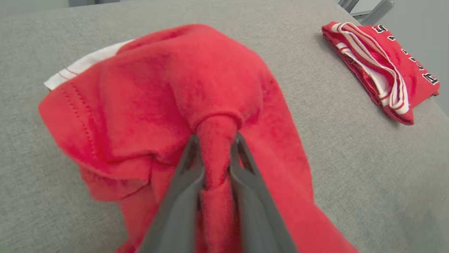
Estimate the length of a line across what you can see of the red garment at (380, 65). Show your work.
Actual size ≈ 17.6 cm
Opposite edges: (336, 22), (419, 103)
Size in pixels = sqrt((419 - 336)^2 + (103 - 22)^2) = 116 px
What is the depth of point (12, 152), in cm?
16.8
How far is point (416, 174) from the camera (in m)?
0.296
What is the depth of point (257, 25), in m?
0.340
